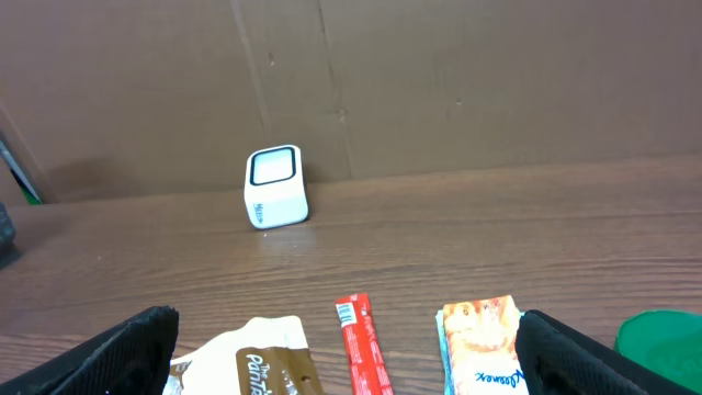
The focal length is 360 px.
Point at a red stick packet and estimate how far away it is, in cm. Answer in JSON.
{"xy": [366, 363], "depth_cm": 28.4}
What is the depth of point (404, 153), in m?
0.607
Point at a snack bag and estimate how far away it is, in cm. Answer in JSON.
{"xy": [255, 361], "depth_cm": 28.5}
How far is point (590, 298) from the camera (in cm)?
31.2
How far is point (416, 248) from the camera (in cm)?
42.6
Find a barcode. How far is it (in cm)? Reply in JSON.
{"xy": [344, 308], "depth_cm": 34.2}
